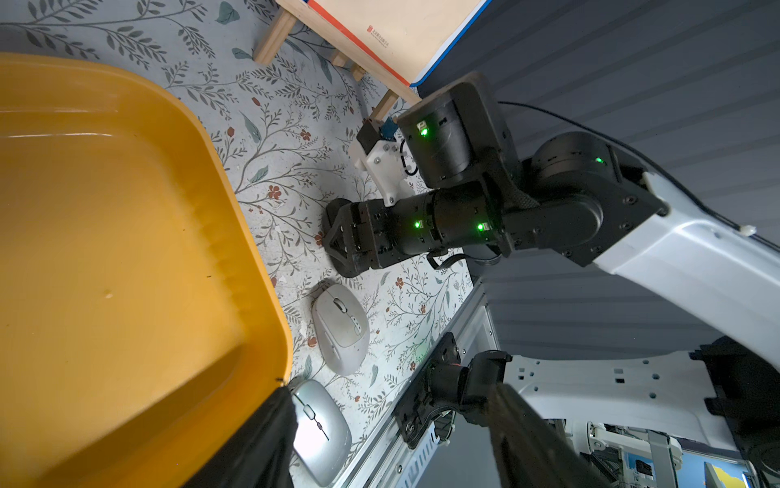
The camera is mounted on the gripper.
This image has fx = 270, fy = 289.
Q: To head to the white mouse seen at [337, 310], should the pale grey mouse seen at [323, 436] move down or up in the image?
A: up
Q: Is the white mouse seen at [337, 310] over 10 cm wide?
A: no
